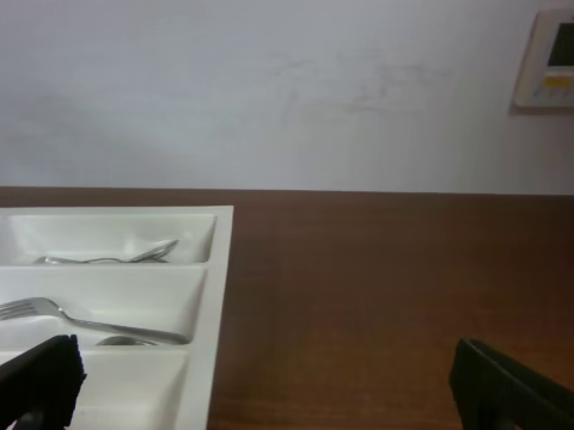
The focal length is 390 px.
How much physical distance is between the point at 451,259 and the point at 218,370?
0.307 metres

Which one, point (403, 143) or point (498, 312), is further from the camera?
point (403, 143)

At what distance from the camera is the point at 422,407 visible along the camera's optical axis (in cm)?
29.0

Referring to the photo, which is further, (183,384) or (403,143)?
(403,143)

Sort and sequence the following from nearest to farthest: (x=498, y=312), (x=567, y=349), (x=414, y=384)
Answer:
(x=414, y=384) → (x=567, y=349) → (x=498, y=312)

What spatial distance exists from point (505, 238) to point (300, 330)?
12.90 inches

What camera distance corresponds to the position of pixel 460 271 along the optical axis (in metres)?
0.450

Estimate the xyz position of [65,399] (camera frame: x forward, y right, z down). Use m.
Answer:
(0.085, -0.050, 0.042)

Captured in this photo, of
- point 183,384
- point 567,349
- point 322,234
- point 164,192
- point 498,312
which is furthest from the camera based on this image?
point 164,192

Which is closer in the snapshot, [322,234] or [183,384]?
[183,384]

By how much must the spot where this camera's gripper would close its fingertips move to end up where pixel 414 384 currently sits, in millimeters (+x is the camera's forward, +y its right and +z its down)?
(215, 106, 98)

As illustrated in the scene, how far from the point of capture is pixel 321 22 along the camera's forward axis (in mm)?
542

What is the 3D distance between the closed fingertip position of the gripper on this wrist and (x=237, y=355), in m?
0.248

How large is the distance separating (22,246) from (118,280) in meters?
0.175

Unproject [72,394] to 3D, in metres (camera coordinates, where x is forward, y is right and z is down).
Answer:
(0.088, -0.051, 0.043)

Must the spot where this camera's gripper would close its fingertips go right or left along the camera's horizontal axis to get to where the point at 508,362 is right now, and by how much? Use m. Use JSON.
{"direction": "right", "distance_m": 0.050}

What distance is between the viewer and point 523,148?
2.098 ft

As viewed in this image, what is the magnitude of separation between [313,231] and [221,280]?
209 millimetres

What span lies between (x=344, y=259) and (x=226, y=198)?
22.7cm

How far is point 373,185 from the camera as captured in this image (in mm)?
652

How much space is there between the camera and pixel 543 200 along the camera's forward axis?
0.641m

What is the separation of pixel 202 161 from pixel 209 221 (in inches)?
7.95

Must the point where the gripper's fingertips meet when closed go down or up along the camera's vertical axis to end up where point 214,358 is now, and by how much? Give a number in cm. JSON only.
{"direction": "down", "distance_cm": 6.3}

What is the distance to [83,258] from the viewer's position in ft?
1.450

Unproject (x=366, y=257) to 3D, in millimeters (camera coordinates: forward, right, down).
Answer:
(469, 94, 50)

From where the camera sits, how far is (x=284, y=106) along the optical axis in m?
0.590

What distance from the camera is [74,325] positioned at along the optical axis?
13.28 inches
